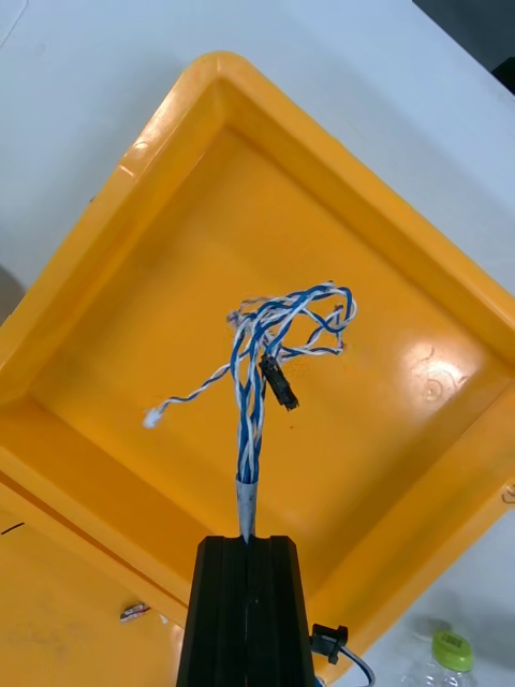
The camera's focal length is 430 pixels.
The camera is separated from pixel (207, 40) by 30.9 centimetres.
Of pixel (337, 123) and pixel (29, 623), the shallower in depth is pixel (337, 123).
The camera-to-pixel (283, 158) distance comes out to 30.5 centimetres.
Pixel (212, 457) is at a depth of 35.3 centimetres.
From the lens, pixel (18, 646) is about 38.5 centimetres away.
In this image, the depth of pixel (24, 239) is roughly 33.2 centimetres.
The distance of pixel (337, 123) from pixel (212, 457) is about 28.0 centimetres.
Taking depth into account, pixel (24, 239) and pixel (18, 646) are 36.6 centimetres apart.
